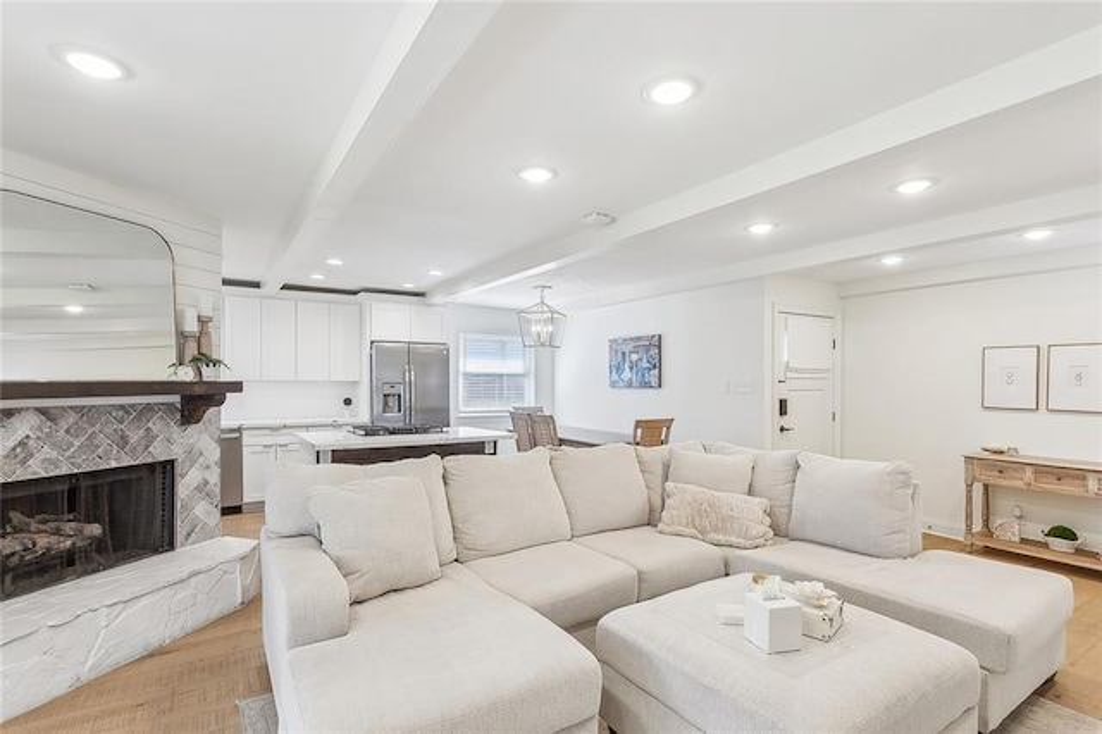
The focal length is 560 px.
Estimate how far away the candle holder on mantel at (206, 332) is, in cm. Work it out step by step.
Endpoints: (205, 315), (205, 354)
Real size ~ 24.9 cm
Apparent size = 354 - 315 = 39 px
Distance from the camera = focal length * real size / apparent size = 560 * 24.9 / 39 = 357.5 cm
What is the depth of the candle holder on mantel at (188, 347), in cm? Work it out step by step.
Endpoints: (185, 332), (183, 364)
Real size ~ 19.9 cm
Apparent size = sqrt((185 - 183)**2 + (364 - 332)**2) = 32 px
Distance from the camera = focal length * real size / apparent size = 560 * 19.9 / 32 = 348.2 cm
